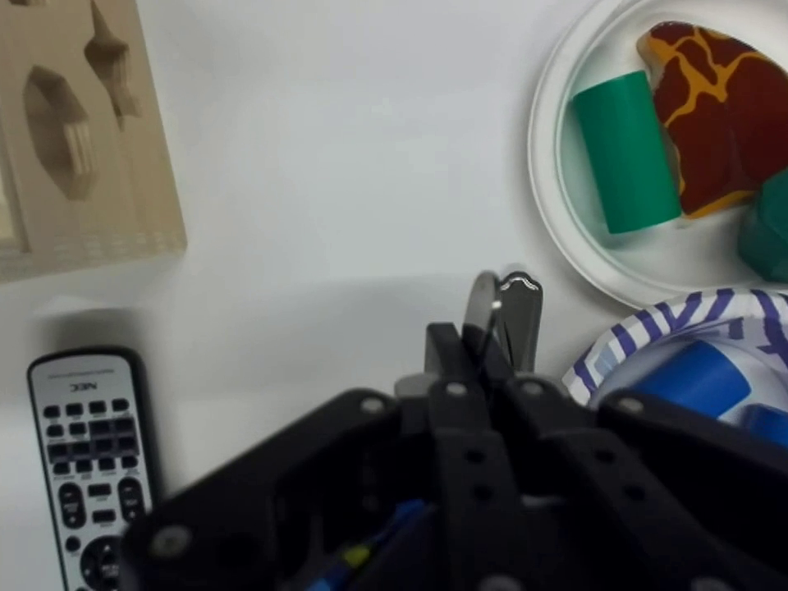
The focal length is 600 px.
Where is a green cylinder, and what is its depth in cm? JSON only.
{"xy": [636, 183], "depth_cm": 24.1}
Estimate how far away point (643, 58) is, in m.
0.258
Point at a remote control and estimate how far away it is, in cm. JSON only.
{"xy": [85, 380], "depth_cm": 26.0}
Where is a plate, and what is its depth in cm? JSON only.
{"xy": [666, 261], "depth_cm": 26.8}
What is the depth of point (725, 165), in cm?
25.2
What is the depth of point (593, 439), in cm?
10.3
